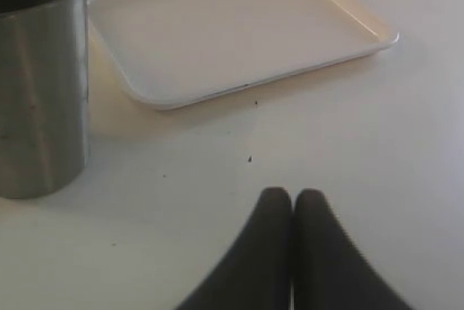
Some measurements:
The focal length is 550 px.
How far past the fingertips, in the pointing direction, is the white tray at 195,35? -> 34.8 centimetres
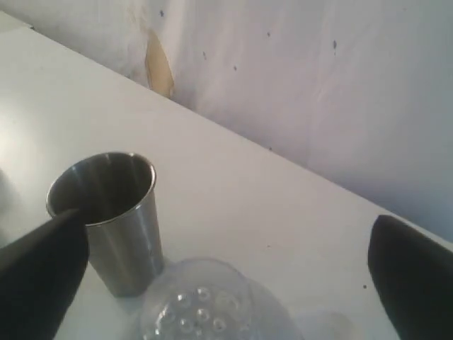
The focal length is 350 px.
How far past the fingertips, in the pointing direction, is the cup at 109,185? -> 21.1 centimetres
